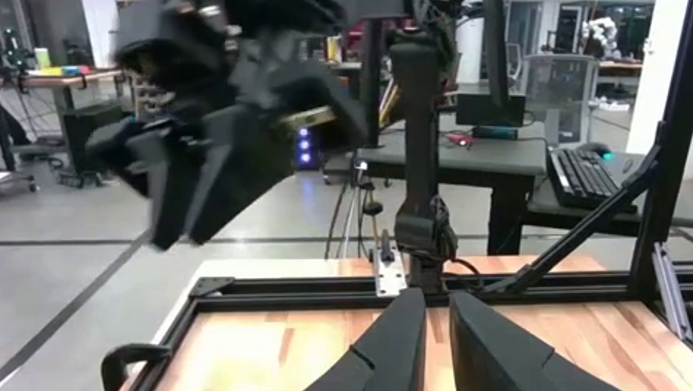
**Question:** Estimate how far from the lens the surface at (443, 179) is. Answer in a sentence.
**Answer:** I'd say 107.2 cm.

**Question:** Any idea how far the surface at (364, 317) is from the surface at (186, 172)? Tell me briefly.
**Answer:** 48.3 cm

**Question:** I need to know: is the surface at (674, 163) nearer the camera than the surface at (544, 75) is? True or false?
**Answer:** True

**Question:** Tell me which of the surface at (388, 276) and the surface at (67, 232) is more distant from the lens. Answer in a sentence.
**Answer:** The surface at (67, 232) is the farther one.

